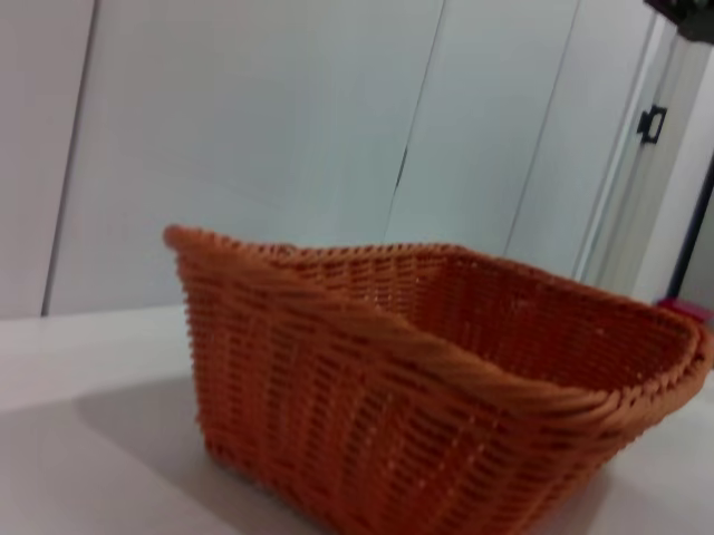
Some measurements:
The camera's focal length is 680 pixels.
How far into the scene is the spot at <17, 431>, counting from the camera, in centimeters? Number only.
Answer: 29.4
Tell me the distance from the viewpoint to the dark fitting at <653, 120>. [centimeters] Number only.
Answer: 245.7
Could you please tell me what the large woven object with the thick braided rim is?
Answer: It is a basket.
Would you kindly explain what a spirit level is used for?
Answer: A spirit level is used to check whether a surface is perfectly horizontal or vertical.
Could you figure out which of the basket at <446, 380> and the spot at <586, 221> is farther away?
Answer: spot at <586, 221>
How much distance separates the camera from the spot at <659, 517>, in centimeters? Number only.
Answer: 35.7
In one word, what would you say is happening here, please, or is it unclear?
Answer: Unclear
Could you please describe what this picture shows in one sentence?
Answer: A reddish-orange woven basket stands on a white surface in front of pale grey panels, with a small dark fitting at the upper right.
